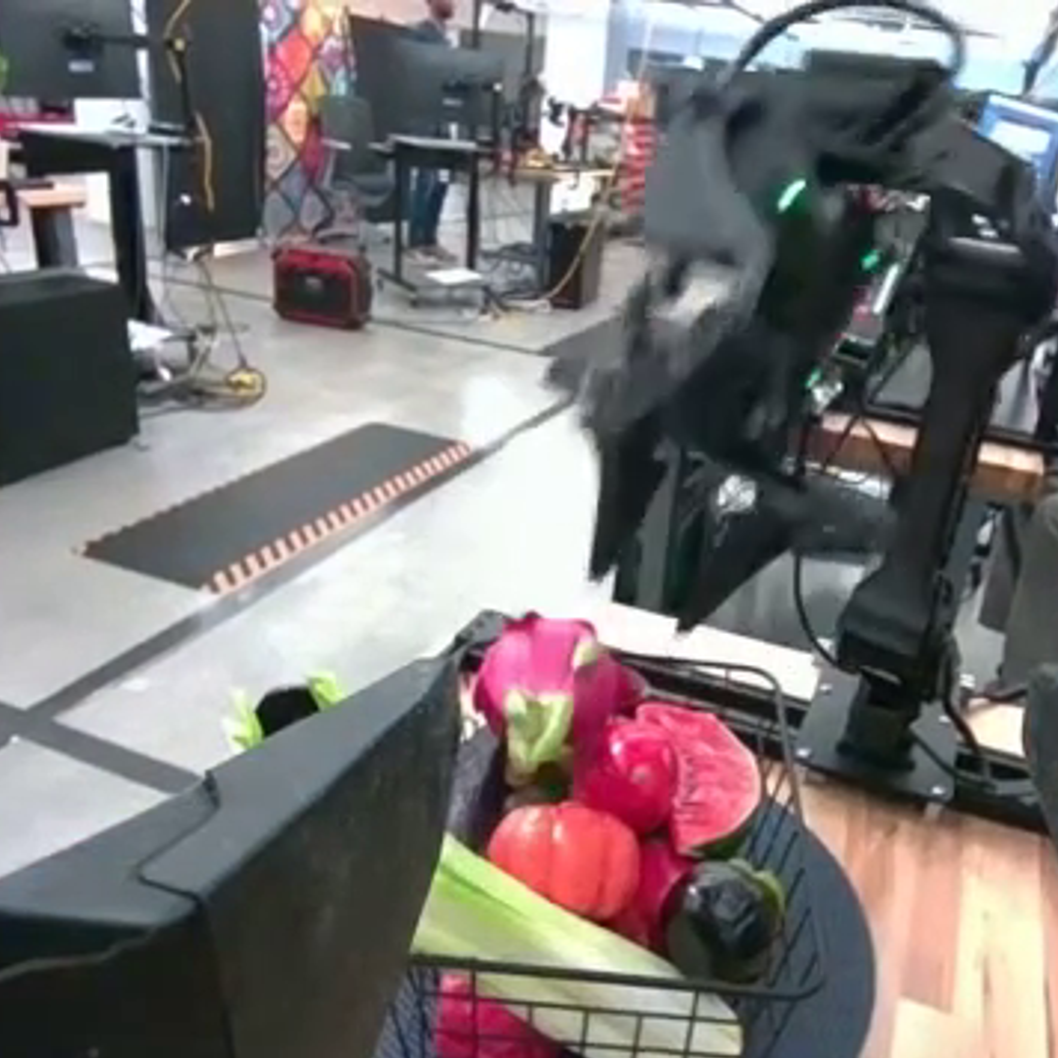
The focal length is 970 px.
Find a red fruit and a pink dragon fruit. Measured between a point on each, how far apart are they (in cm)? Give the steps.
Red fruit: at (625, 768), depth ≈ 53.5 cm
Pink dragon fruit: at (554, 687), depth ≈ 54.9 cm
Difference across the image ≈ 5.9 cm
Depth difference = 54.9 - 53.5 = 1.4 cm
Distance = sqrt(difference across the image^2 + depth difference^2) = sqrt(5.9^2 + 1.4^2) = 6.1 cm
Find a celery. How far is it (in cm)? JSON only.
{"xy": [631, 1026], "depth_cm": 46.4}
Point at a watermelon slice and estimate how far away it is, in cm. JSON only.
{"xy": [717, 786], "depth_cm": 58.9}
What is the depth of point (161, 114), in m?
3.93
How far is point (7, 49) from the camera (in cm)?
334.6
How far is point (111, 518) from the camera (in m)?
2.94
